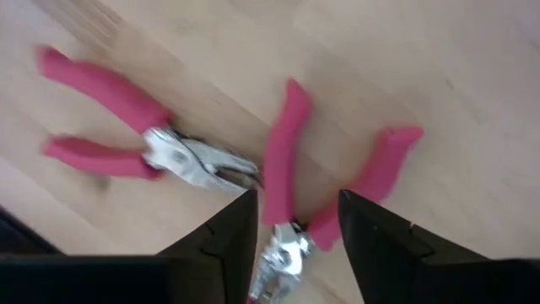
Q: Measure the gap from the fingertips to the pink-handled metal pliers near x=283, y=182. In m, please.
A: The fingertips are 0.036m from the pink-handled metal pliers near x=283, y=182.
